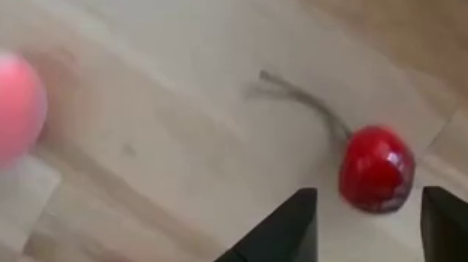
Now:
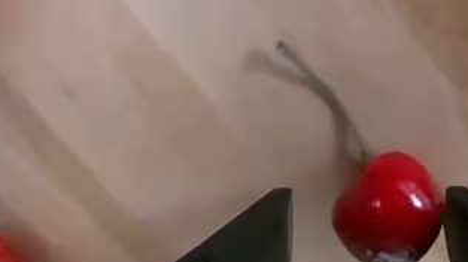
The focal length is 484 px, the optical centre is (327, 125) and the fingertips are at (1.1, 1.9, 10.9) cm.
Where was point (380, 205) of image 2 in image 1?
[366, 167]
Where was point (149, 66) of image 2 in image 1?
[180, 116]
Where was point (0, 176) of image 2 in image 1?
[99, 226]
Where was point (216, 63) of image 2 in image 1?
[225, 100]
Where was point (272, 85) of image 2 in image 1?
[268, 104]
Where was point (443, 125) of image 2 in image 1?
[400, 97]
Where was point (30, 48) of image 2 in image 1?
[97, 127]
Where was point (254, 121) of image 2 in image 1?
[262, 134]
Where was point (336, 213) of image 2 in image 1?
[339, 182]
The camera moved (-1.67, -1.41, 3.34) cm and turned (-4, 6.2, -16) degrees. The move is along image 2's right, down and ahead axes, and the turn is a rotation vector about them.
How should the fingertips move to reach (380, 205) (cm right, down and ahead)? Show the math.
Same point in image 1: (366, 167)
Lens distortion: small
With the camera's turn undone = (366, 167) rotated by (4, -6.2, 16) degrees = (306, 135)
Disparity in x = 306 - 380 = -74 px
Pixels from centre = 306 - 327 = -21 px
Depth = (focal length * move right - pixels from centre * move ahead) / disparity = (484 * (-1.67) - (-21) * 3.34) / (-74) = (-808.28 - (-70.14)) / (-74) = -738.14 / (-74) = 10.0 cm
Right of the camera = (x - centre x) * depth / focal length = (380 - 327) * 10.0 / 484 = 1.1 cm
Down from the camera = (y - centre y) * depth / focal length = (205 - 125) * 10.0 / 484 = 1.7 cm
Offset = (right, down, depth) - fingertips = (1.1, 1.7, 10.0) - (1.1, 1.9, 10.9) = (0.0, -0.2, -0.9) cm
If I closed now, would that point be between the fingertips? yes
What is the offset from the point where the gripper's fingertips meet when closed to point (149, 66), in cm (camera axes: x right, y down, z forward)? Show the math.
Same point in image 1: (180, 116)
Lens distortion: small
With the camera's turn undone = (180, 116) rotated by (4, -6.2, 16) degrees = (134, 32)
Disparity in y = 32 - 66 = -34 px
Pixels from centre = 32 - 125 = -93 px
Depth = (focal length * move down - pixels from centre * move ahead) / disparity = (484 * (-1.41) - (-93) * 3.34) / (-34) = (-682.44 - (-310.62)) / (-34) = -371.82 / (-34) = 10.9 cm
Right of the camera = (x - centre x) * depth / focal length = (149 - 327) * 10.9 / 484 = -4.0 cm
Down from the camera = (y - centre y) * depth / focal length = (66 - 125) * 10.9 / 484 = -1.3 cm
Offset = (right, down, depth) - fingertips = (-4.0, -1.3, 10.9) - (1.1, 1.9, 10.9) = (-5.1, -3.2, 0.0) cm
If I closed now, would that point be between the fingertips? no
